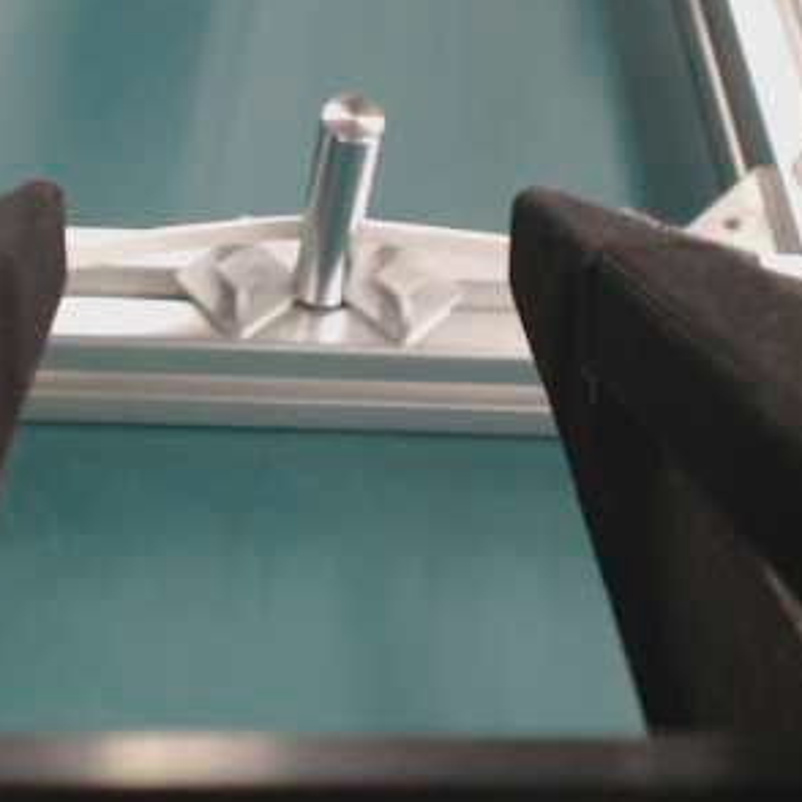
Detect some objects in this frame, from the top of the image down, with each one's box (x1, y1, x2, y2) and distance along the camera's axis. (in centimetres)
- metal cylindrical peg: [295, 93, 385, 308], 32.9 cm
- white cable: [68, 216, 300, 270], 36.9 cm
- white cable: [357, 218, 510, 259], 37.3 cm

